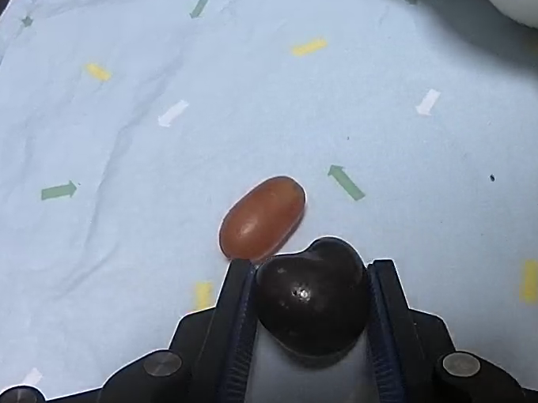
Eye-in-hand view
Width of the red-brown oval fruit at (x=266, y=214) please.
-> 1.8 cm
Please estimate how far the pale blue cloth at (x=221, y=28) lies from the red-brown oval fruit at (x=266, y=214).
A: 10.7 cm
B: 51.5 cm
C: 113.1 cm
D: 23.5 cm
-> A: 10.7 cm
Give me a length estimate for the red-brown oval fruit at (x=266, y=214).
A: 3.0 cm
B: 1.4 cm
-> A: 3.0 cm
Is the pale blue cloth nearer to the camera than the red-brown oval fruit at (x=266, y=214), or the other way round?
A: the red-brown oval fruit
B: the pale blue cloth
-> A: the red-brown oval fruit
